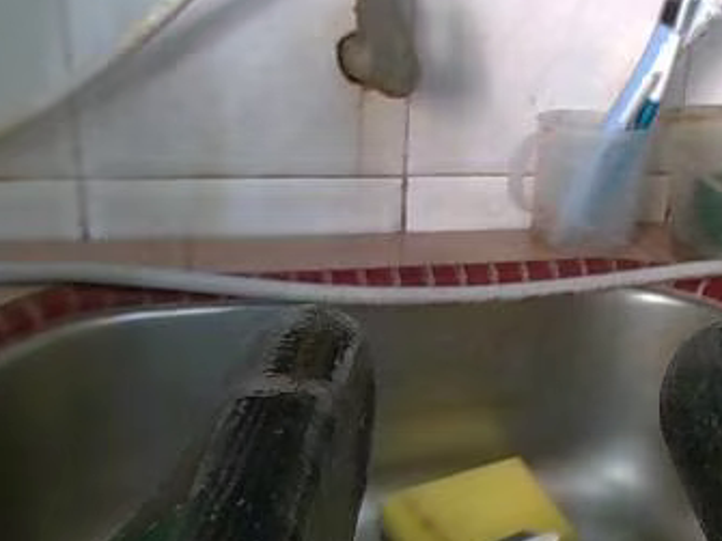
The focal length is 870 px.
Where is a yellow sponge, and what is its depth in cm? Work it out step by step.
Pixel: (464, 514)
Opposite edges: (382, 529), (555, 502)
Span in the image = √((555 − 382)² + (529 − 502)²) = 175 px
Real span ≈ 9.9 cm
Distance = focal length × real span ÷ span in the image = 870 × 9.9 ÷ 175 = 49.2 cm
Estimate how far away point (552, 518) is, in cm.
48.7
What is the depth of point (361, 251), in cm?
51.2
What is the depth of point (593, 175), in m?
0.511
